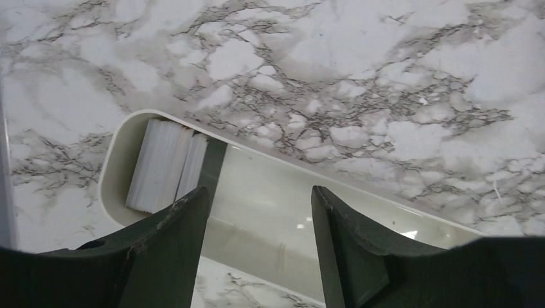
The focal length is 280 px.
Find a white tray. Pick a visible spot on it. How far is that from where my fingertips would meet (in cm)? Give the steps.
Where the fingertips would meet: pixel (261, 192), depth ≈ 14.9 cm
White tray: pixel (259, 230), depth ≈ 30.2 cm
Ahead = object depth − fingertip depth = 30.2 − 14.9 = 15.3 cm
Right of the fingertips ≈ -0.9 cm
Down from the fingertips ≈ 6.1 cm
Total distance = √(ahead² + right² + down²) = √(15.3² + (-0.9)² + 6.1²) = 16.5 cm
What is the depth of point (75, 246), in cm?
31.7
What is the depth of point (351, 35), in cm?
28.4
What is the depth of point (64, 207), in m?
0.315
